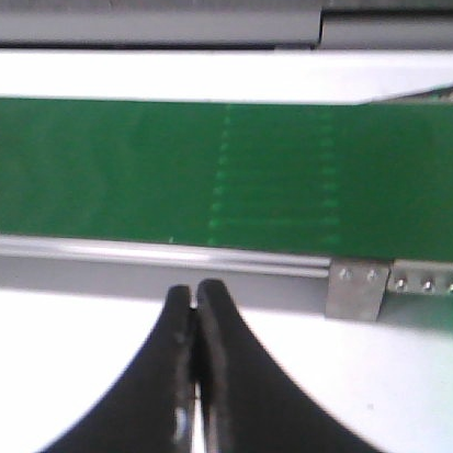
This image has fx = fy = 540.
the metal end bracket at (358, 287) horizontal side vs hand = right
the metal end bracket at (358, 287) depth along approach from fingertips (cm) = 18.0
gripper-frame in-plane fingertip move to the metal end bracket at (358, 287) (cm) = right by 9.7, then down by 10.5
